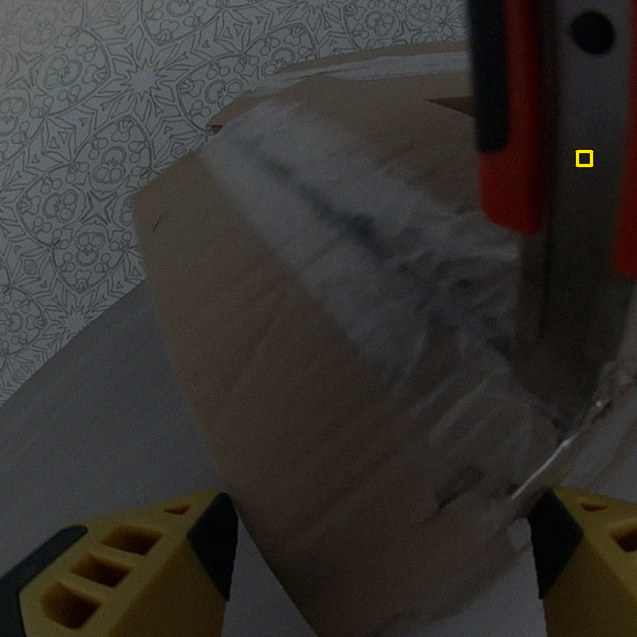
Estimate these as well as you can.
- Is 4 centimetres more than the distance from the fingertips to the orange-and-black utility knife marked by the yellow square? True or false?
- false
